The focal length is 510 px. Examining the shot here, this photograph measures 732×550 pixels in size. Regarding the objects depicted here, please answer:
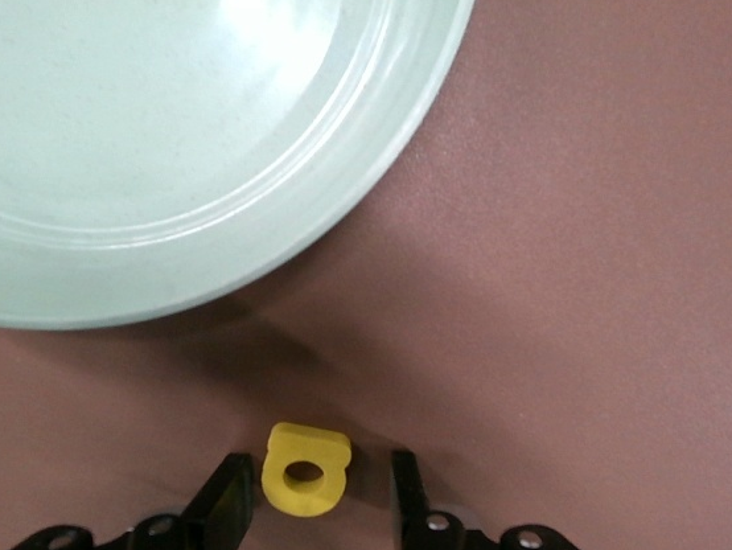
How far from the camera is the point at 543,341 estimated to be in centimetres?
15.0

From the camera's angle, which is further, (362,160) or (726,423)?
(726,423)

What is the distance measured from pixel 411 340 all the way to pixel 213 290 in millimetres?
60

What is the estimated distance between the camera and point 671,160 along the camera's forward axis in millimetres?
144

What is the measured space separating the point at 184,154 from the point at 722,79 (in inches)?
5.74

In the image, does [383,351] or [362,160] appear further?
[383,351]

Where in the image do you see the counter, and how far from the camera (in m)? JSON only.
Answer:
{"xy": [609, 292], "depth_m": 0.149}

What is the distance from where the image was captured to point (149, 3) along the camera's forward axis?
0.127 meters

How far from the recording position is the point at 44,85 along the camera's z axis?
0.128 meters

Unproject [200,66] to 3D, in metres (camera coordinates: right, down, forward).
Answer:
(-0.042, -0.053, 0.130)

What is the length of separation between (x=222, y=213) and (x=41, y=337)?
0.067 meters

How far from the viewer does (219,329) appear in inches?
5.67

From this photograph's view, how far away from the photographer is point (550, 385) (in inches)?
5.96

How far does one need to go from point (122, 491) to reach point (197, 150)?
0.338 feet

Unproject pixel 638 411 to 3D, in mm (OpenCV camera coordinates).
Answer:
(81, 41, 154)

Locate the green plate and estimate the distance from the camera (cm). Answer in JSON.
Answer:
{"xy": [120, 134], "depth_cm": 13.1}

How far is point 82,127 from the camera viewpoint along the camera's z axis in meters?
0.130

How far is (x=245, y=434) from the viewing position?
0.487 ft
